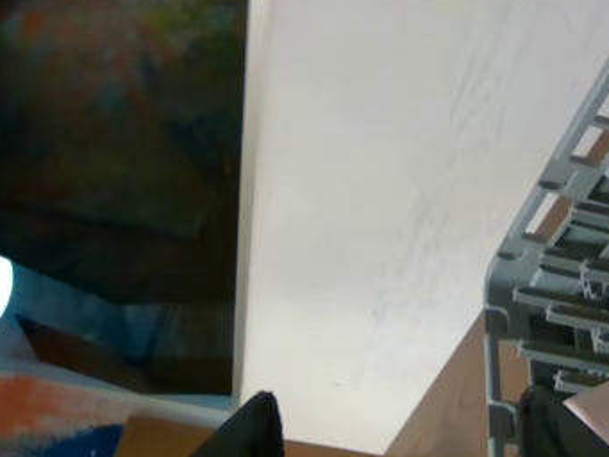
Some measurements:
[request] How far is the surface at <213, 398> from me, looking through this camera? In centimetres, please.
[reply] 141.2 centimeters.
[request] How far is the surface at <488, 307> from me, looking through this camera? In centimetres, please.
[reply] 51.9 centimeters.
[request] How far is the surface at <170, 340> from me, looking through this camera? In centimetres, please.
[reply] 122.8 centimeters.
[request] How far is the surface at <356, 343> from me, looking through this camera? In centimetres, please.
[reply] 99.5 centimeters.
[request] How far is the surface at <465, 345> from me, looking through this camera? In centimetres, please.
[reply] 89.9 centimeters.
[request] How far is the surface at <442, 257> from me, looking through this camera? In centimetres, please.
[reply] 77.2 centimeters.
